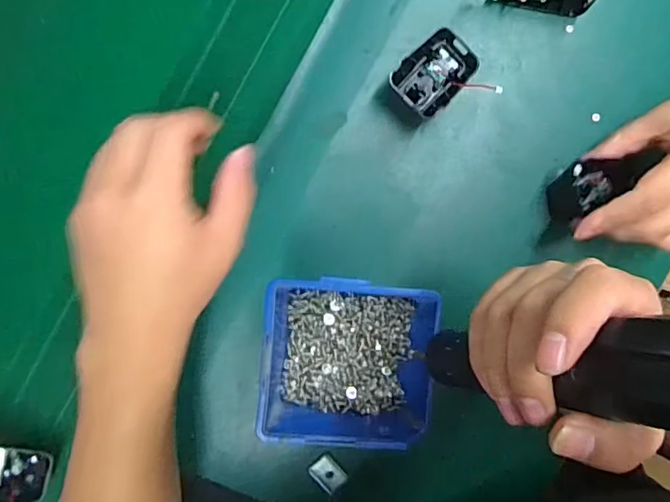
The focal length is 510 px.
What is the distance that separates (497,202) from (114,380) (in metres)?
0.297

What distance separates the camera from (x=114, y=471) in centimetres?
29.9

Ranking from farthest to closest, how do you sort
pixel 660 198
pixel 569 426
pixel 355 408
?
pixel 355 408 > pixel 660 198 > pixel 569 426

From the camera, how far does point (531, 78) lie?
39.9cm

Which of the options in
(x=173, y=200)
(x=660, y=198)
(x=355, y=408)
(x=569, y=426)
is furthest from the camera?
(x=355, y=408)

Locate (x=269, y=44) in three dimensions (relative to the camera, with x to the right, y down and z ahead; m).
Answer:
(-0.050, -0.160, 0.400)

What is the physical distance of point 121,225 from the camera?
0.871 ft

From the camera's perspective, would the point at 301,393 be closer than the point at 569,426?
No

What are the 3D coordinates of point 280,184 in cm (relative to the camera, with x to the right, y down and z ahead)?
(-4.2, -5.1, 39.6)

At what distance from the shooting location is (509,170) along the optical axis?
40.3cm

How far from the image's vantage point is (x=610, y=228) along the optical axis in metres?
0.338

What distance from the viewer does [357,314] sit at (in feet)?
1.275

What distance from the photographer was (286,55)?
0.406m

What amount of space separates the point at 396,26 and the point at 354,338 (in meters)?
0.244

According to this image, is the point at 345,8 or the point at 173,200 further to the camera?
the point at 345,8

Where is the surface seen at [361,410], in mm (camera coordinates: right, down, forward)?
(20, 120, 384)

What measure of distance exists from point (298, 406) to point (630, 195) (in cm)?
27.9

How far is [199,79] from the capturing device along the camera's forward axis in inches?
15.81

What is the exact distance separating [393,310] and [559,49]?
0.815ft

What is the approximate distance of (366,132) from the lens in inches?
15.77

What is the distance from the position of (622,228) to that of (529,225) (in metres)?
0.076

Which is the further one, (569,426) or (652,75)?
(652,75)

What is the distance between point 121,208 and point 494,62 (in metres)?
0.297
